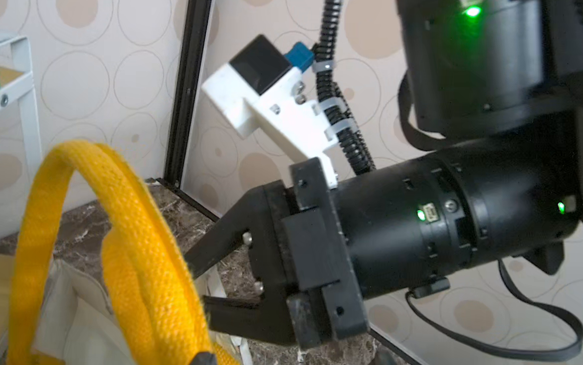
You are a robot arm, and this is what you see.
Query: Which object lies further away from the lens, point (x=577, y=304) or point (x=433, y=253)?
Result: point (x=577, y=304)
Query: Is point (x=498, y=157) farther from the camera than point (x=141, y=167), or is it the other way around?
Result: point (x=141, y=167)
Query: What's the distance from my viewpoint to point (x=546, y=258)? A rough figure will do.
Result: 156 millimetres
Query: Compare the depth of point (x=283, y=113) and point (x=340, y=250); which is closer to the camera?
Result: point (x=340, y=250)
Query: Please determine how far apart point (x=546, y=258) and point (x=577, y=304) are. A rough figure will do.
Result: 451 millimetres
